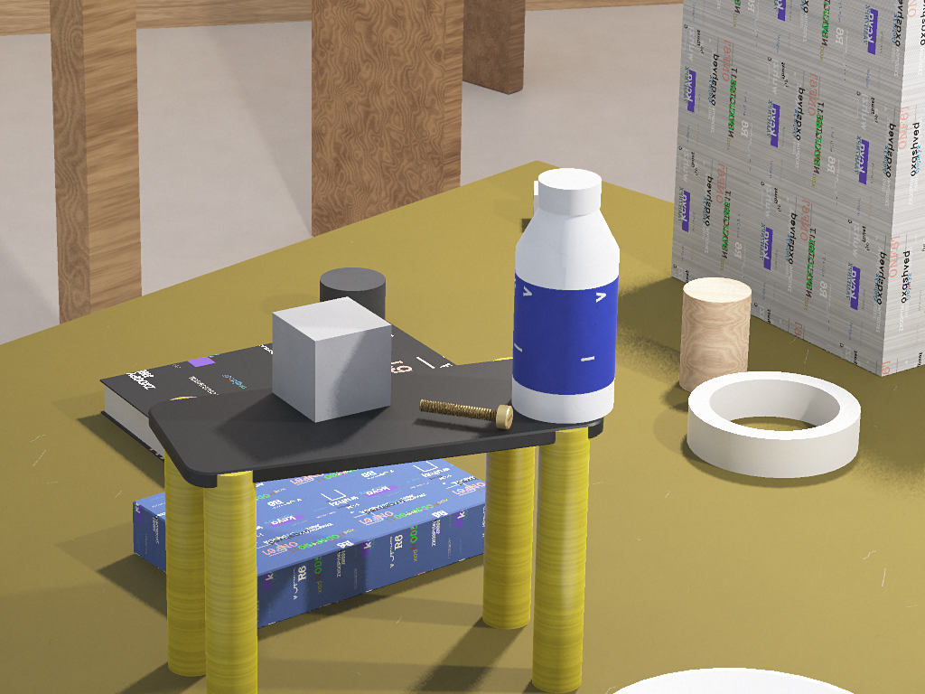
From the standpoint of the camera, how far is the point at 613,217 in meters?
2.260

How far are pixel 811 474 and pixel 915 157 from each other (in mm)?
219

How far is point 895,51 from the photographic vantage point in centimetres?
193.2

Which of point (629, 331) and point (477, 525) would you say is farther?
point (629, 331)

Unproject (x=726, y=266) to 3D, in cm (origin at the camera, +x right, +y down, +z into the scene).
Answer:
(17.0, -5.2, 210.6)

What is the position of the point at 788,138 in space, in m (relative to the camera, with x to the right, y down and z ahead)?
(0.201, -0.129, 2.029)

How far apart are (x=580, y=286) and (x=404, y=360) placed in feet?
1.383

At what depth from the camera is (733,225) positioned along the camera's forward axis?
82.33 inches

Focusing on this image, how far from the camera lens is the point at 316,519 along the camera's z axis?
173.2cm

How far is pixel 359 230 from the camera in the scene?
2227 mm

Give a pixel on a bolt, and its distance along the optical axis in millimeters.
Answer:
(482, 414), 1570 millimeters

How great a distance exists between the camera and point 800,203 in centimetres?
203.2

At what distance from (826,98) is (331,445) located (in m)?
0.561

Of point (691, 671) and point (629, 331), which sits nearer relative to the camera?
point (691, 671)

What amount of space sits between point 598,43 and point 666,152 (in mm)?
543

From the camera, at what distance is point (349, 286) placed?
2.045 m

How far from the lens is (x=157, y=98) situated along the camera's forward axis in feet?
16.496

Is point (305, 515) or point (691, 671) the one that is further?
point (305, 515)
